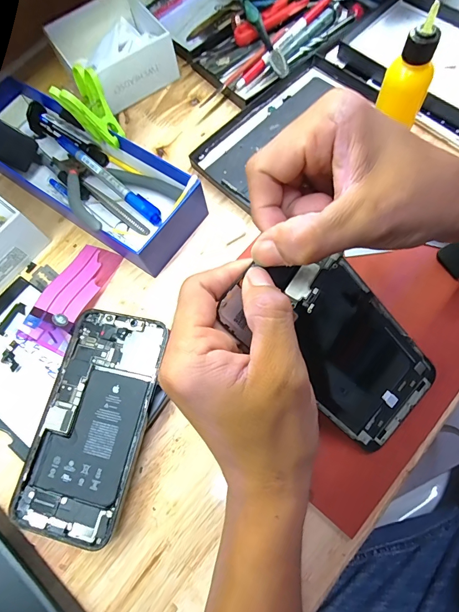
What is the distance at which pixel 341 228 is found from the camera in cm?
15.6

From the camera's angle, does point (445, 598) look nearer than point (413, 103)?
No

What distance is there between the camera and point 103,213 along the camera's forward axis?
338 millimetres

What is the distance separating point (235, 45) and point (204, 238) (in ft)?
0.727

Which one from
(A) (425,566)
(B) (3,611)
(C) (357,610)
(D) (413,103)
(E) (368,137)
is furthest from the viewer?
(A) (425,566)

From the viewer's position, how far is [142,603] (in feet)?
0.725

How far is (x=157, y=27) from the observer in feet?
1.202

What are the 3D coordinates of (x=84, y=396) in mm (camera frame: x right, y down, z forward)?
(-109, 69, 256)

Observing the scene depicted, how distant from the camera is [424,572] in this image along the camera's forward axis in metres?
0.338

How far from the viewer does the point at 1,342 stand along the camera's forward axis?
0.300 meters

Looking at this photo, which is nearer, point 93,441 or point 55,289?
point 93,441

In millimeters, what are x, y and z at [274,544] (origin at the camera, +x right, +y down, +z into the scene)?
(21, 112, 156)

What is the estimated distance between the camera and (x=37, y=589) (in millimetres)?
215

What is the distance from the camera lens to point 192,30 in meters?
0.403

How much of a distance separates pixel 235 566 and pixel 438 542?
0.324 metres

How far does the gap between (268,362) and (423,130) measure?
308 mm

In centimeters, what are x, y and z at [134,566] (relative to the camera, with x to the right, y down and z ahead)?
(-6.6, 18.3, 23.1)

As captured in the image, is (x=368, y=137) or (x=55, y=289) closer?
(x=368, y=137)

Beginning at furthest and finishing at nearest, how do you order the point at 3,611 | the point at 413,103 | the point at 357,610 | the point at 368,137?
the point at 357,610, the point at 413,103, the point at 3,611, the point at 368,137

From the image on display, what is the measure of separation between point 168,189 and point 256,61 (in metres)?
0.174

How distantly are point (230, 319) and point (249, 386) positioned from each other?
1.82 inches

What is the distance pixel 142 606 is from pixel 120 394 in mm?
141

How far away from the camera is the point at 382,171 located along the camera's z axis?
0.528ft
